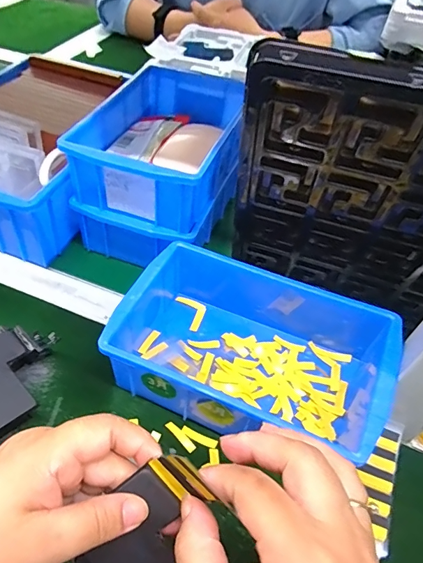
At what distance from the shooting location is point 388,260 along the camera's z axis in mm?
357

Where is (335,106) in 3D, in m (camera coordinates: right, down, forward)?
(0.067, -0.094, 0.264)

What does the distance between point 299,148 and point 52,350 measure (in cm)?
25.0

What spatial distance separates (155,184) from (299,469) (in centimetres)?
26.5

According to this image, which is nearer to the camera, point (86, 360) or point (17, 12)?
point (86, 360)

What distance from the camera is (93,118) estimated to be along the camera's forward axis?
41.4 cm

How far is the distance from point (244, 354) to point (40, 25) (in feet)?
2.977

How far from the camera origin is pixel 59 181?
0.402 metres

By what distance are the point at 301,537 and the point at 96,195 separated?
34.0 centimetres

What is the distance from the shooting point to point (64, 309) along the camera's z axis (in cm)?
39.7

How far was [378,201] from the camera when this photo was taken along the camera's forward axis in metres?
0.310

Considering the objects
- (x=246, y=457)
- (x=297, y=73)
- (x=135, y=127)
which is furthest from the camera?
(x=135, y=127)

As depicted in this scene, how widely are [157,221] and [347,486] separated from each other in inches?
11.05

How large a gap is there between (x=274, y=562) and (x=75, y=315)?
11.73 inches

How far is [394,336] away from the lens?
1.063 ft

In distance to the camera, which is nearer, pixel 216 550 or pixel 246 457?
pixel 216 550

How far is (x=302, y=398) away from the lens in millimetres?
343

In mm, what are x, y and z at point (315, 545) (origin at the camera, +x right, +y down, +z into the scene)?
(38, 96, 145)

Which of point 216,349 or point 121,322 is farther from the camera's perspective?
point 216,349

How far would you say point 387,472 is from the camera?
0.302m

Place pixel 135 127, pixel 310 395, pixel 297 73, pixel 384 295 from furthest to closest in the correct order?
pixel 135 127 > pixel 384 295 > pixel 310 395 > pixel 297 73

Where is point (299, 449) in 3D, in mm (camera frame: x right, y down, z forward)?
(39, 75, 183)

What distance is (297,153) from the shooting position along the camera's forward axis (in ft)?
0.970
